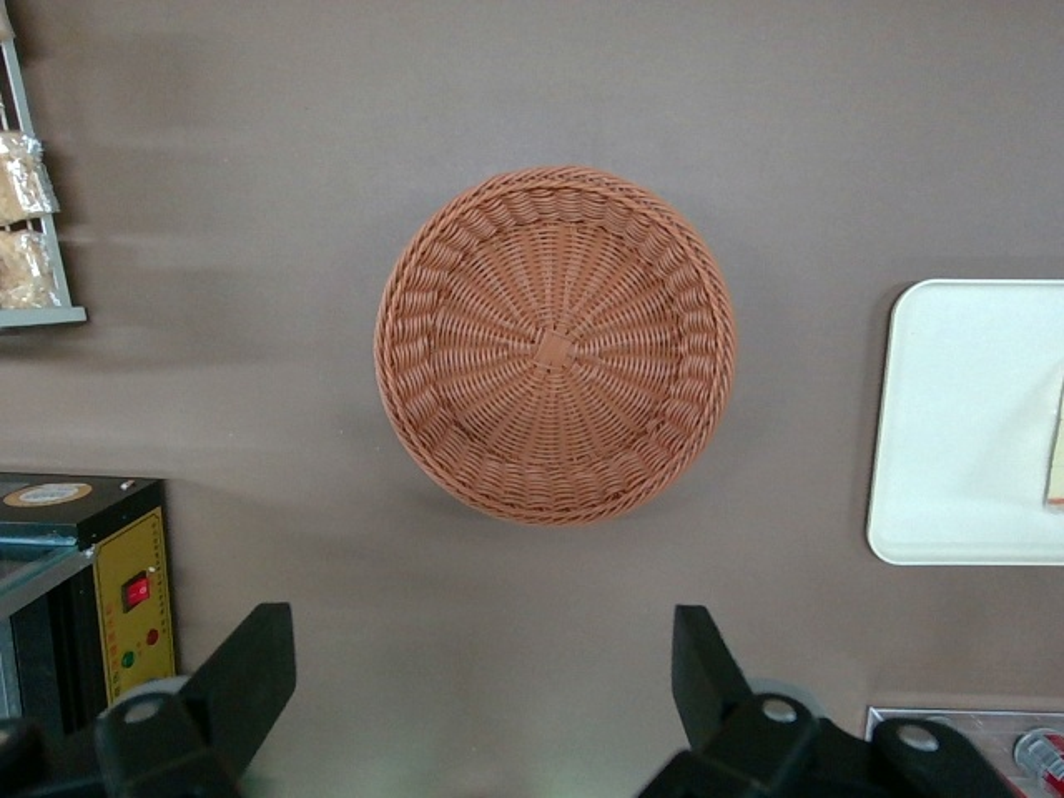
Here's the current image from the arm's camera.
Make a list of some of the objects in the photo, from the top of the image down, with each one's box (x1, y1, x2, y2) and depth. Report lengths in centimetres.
1. round wicker basket: [376, 166, 735, 525]; 56.8 cm
2. clear plastic food package: [0, 231, 60, 309]; 53.1 cm
3. white plastic tray: [868, 279, 1064, 565]; 57.7 cm
4. black and yellow machine: [0, 472, 176, 735]; 50.5 cm

